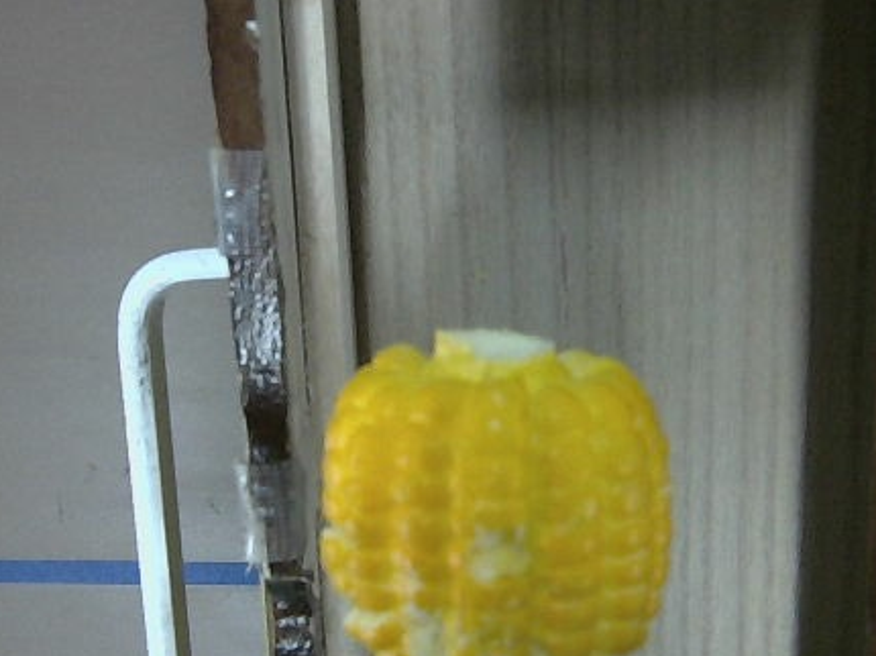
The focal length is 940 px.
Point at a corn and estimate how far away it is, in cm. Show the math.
Position in the image: (498, 532)
Endpoints: (329, 572), (665, 572)
Size in the image = 665 - 329 = 336 px
Real size ≈ 4.3 cm
Distance = focal length * real size / size in the image = 940 * 4.3 / 336 = 12.0 cm
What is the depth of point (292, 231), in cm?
20.1
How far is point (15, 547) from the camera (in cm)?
38.7
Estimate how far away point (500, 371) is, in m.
0.123
